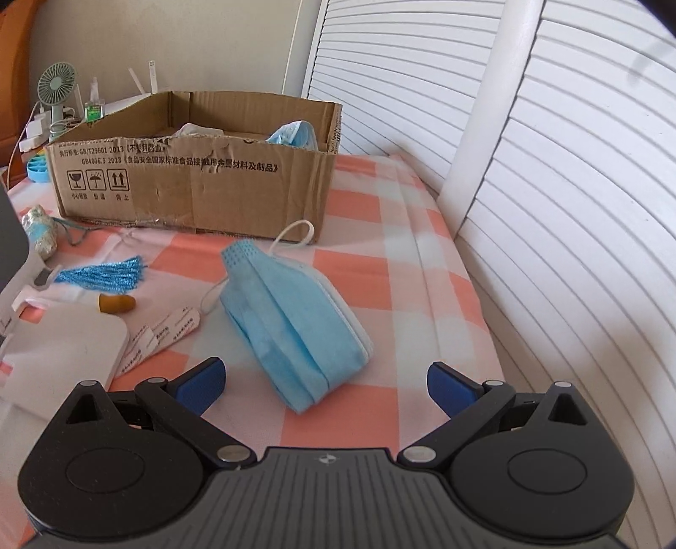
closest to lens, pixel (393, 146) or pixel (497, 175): Pixel (497, 175)
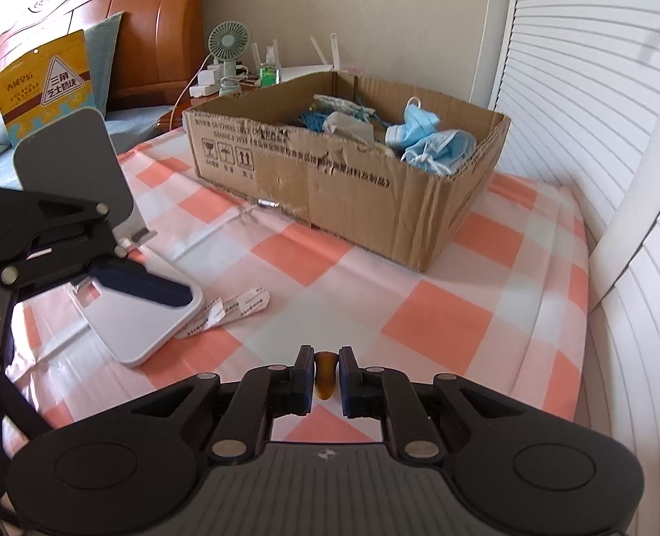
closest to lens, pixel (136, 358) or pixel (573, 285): Pixel (136, 358)
